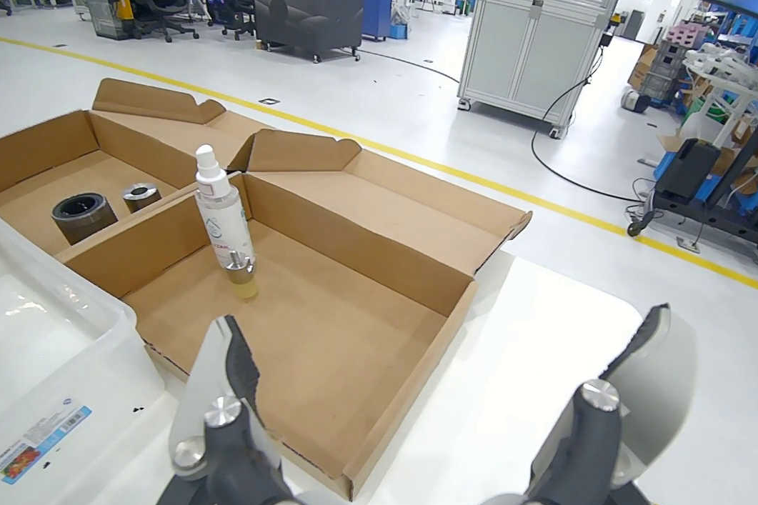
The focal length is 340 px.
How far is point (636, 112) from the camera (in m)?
3.570
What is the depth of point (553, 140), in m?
2.637
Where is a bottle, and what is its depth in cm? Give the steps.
Pixel: (218, 198)
Edges: (201, 216), (240, 203)
Span in pixels = √((240 - 201)² + (216 - 203)²) = 41 px
Actual span ≈ 4.1 cm
Distance = focal length · actual span / span in pixels = 340 · 4.1 / 41 = 34.0 cm
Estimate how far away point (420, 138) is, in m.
2.270
